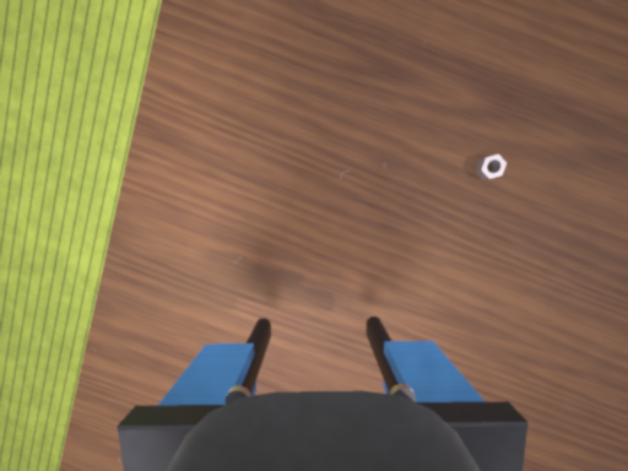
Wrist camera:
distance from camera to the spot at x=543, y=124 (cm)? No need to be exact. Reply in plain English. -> Seen from the camera, the spot at x=543, y=124 lies at a depth of 11 centimetres.
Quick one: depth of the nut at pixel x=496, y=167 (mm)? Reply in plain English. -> The depth of the nut at pixel x=496, y=167 is 108 millimetres.
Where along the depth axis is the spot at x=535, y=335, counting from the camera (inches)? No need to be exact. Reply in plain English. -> The spot at x=535, y=335 appears at a camera distance of 5 inches.
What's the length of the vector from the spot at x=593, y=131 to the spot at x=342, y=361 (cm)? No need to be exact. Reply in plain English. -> The estimated distance from the spot at x=342, y=361 to the spot at x=593, y=131 is 17 centimetres.
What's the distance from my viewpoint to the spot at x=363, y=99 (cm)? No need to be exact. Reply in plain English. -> The spot at x=363, y=99 is at a depth of 11 centimetres.
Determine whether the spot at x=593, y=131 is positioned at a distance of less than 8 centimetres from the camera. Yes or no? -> No
